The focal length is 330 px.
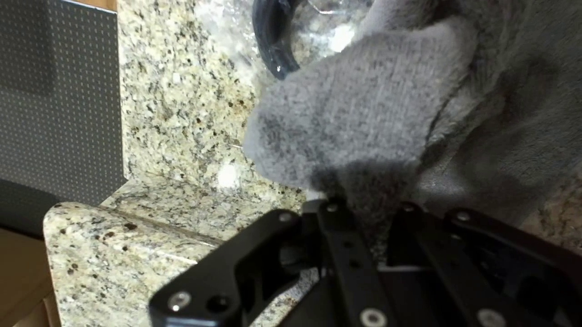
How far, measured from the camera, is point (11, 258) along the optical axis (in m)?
1.574

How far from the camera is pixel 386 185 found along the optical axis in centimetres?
12.6

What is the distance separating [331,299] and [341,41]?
0.823 ft

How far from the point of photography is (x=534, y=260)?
0.099 meters

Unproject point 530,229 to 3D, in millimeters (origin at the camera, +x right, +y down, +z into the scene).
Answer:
(242, 67, 339)

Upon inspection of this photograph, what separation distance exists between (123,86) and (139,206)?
0.126 meters

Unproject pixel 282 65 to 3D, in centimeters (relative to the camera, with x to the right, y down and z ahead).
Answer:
(-0.9, -8.3, 28.1)

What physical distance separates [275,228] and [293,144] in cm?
3.6

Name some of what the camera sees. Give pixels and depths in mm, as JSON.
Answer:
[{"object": "grey cloth", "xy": [363, 100], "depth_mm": 121}]

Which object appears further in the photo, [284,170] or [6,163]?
[6,163]

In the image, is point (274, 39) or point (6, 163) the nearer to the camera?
point (274, 39)

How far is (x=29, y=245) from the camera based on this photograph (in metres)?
1.664

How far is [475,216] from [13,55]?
1.757 metres

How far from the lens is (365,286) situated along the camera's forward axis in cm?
7.8

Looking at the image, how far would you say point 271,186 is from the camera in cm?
37.1

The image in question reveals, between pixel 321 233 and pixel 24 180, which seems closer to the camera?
pixel 321 233

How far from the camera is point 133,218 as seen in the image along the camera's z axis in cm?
31.0

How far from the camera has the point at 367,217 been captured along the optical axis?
128mm
